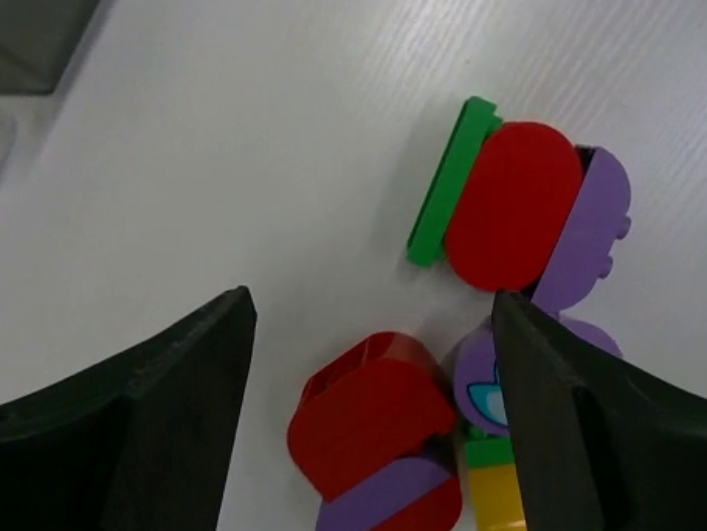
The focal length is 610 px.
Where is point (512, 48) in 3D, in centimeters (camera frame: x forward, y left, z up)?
(22.8, -6.2, 8.4)

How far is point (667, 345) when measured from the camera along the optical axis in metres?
0.25

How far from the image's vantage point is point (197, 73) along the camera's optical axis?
0.24 m

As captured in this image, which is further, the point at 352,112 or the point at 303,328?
the point at 303,328

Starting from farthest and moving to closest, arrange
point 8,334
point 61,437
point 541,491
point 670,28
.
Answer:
point 8,334 > point 670,28 > point 541,491 > point 61,437

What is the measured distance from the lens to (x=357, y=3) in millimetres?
230

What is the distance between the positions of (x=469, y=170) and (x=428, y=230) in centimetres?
2.6

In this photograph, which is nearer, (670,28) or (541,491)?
(541,491)

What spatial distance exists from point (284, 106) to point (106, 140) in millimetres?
75

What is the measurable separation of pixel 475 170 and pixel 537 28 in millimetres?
66

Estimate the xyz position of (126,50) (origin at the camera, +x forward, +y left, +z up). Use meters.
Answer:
(0.244, 0.091, 0.086)

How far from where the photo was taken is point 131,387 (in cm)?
9.2

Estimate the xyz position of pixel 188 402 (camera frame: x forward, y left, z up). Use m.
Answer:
(0.110, 0.029, -0.024)

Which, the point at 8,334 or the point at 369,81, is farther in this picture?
the point at 8,334

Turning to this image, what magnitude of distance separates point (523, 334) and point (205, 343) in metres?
0.06

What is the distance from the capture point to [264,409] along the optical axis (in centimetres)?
27.3

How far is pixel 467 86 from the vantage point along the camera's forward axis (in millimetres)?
233

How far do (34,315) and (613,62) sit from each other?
0.26 m

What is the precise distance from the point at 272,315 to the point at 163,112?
0.310ft

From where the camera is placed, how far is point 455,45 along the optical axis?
0.23m

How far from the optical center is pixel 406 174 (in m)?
0.24

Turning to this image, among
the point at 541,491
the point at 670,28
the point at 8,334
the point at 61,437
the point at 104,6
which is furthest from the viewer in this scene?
the point at 8,334

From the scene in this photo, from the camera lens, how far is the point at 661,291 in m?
0.24
